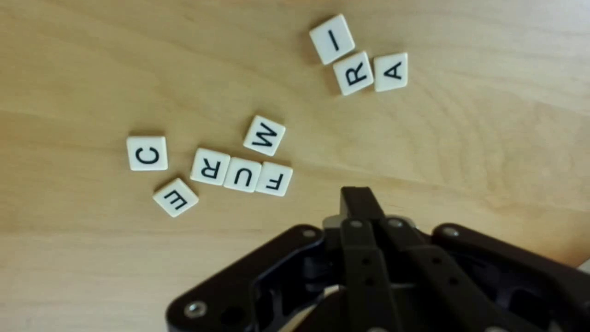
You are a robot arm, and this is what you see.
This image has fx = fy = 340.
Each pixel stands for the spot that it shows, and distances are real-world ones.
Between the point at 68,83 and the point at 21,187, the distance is 6 cm.
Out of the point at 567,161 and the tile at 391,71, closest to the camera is the tile at 391,71.
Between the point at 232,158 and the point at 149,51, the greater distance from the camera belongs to the point at 232,158.
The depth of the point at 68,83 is 16 cm.
